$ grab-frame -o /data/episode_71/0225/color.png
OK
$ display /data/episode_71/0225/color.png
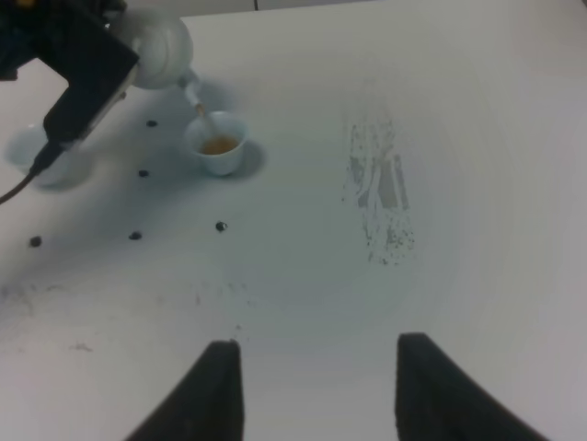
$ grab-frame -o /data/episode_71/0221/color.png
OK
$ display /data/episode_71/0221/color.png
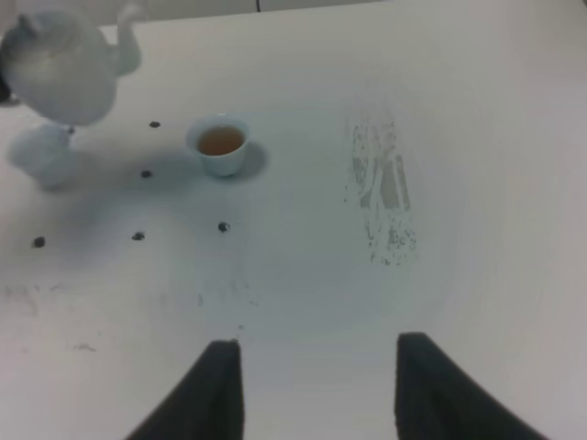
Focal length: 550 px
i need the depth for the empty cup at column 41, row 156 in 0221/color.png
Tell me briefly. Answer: 497 mm, roughly.
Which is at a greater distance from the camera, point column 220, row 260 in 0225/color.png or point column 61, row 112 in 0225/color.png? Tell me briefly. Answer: Point column 220, row 260 in 0225/color.png.
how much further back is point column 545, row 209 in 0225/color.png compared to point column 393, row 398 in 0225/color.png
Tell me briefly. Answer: Point column 545, row 209 in 0225/color.png is 93 mm farther back.
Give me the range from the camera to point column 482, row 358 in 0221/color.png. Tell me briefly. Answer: Around 371 mm.
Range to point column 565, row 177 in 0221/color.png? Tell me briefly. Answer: 472 mm from the camera.
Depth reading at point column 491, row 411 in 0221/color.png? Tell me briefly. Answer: It's roughly 85 mm from the lens.
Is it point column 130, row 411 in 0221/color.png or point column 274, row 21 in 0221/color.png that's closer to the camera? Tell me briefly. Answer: Point column 130, row 411 in 0221/color.png is nearer the lens.
